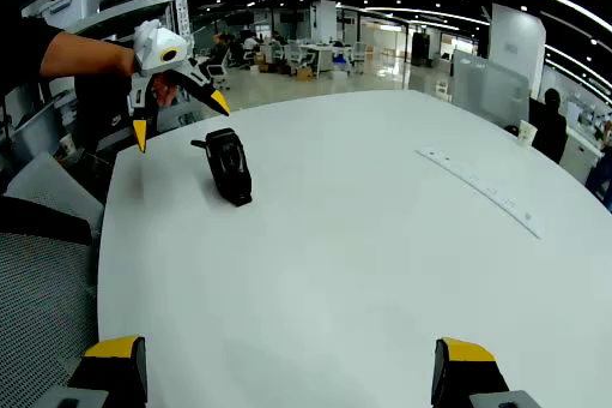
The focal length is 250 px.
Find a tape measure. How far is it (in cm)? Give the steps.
Pixel: (229, 165)
Opposite edges: (212, 175), (245, 157)
Size in pixels = √((245 - 212)² + (175 - 157)²) = 38 px
True size ≈ 5.3 cm
Distance = focal length × true size / size in pixels = 250 × 5.3 / 38 = 34.9 cm
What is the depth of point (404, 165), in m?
0.404
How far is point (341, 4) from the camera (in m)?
4.410
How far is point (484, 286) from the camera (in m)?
0.219
